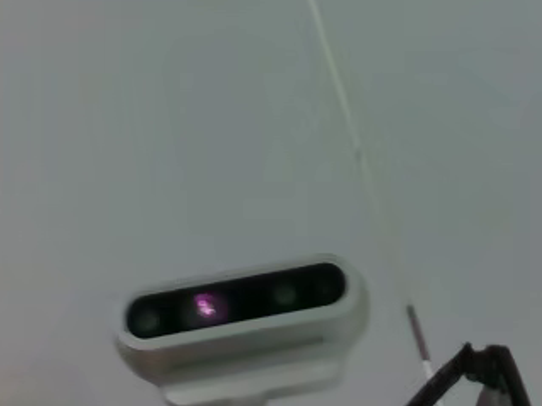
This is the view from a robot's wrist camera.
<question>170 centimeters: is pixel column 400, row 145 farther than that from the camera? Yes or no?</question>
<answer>No.</answer>
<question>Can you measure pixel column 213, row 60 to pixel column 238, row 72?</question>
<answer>About 2 centimeters.</answer>
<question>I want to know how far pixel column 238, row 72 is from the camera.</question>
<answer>About 80 centimeters.</answer>
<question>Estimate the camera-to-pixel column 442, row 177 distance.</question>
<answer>About 81 centimeters.</answer>
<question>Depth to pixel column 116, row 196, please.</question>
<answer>About 81 centimeters.</answer>
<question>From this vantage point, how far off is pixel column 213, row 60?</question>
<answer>About 80 centimeters.</answer>
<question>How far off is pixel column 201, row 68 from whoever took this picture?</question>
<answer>About 80 centimeters.</answer>
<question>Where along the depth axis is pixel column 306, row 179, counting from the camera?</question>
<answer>About 81 centimeters.</answer>
